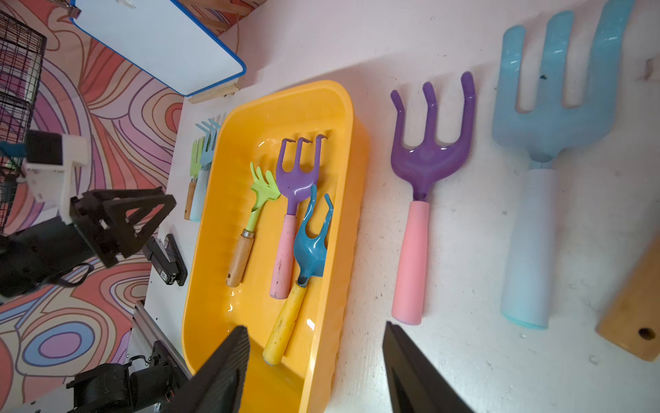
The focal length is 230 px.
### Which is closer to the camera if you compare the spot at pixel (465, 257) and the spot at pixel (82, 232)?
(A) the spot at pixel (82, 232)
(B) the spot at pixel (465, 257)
(B)

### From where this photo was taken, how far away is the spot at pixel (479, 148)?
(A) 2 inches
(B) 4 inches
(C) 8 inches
(C)

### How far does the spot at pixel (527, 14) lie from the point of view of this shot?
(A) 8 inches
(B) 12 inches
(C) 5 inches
(A)

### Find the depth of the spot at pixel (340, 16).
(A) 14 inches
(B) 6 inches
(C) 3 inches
(A)

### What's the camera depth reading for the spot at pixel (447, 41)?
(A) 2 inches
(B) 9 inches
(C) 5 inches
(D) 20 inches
(B)

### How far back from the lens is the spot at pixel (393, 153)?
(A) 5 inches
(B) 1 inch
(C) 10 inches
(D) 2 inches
(C)

